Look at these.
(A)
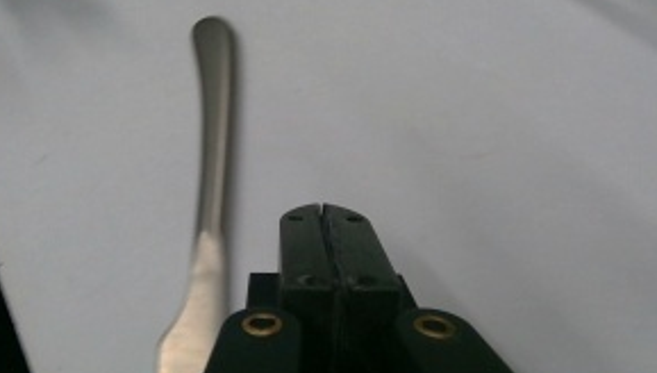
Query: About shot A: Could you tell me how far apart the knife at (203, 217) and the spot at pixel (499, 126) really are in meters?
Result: about 0.105 m
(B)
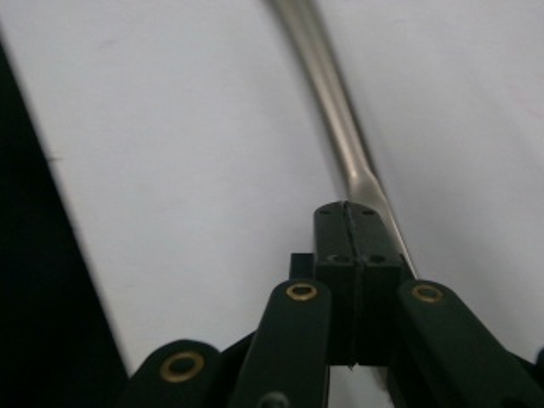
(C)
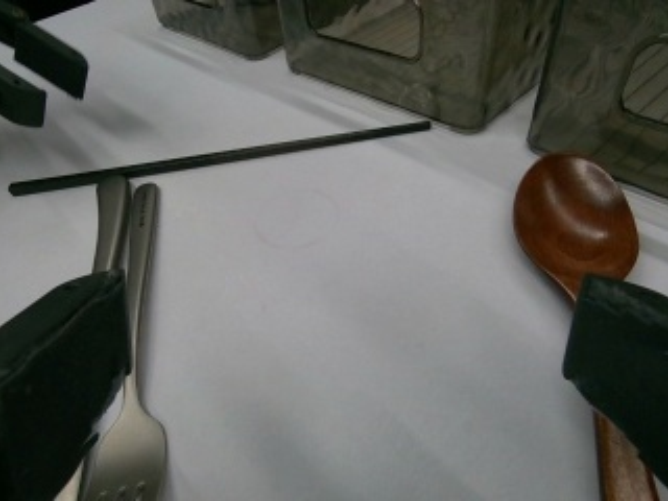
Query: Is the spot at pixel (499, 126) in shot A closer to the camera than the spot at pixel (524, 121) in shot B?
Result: no
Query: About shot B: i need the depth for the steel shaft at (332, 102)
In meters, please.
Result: about 0.124 m
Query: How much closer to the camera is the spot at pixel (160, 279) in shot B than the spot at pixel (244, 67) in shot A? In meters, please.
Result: 0.091 m
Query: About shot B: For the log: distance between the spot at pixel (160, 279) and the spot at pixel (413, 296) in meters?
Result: about 0.075 m
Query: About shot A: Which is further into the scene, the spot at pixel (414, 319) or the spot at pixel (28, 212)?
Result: the spot at pixel (28, 212)
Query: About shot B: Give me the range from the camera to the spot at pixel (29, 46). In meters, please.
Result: about 0.144 m
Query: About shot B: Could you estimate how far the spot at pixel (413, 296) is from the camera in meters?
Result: about 0.067 m
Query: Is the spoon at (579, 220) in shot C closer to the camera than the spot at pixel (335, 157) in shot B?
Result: no
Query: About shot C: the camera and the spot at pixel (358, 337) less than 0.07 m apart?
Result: no
